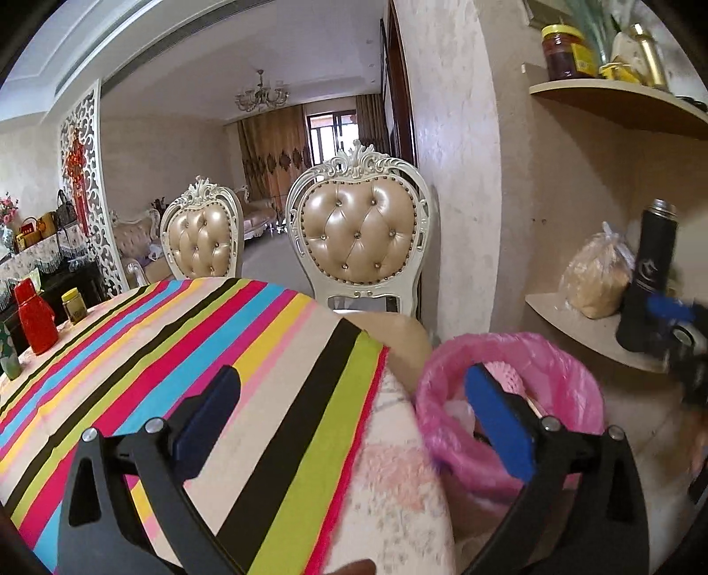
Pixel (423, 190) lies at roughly 87.7 cm from the camera.
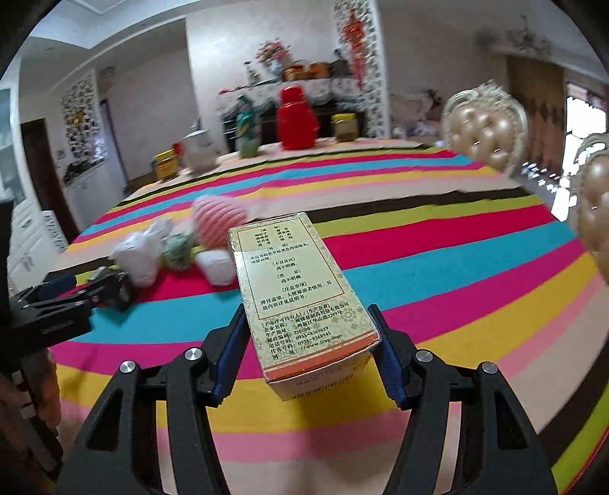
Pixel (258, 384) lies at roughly 15.6 cm from the camera.
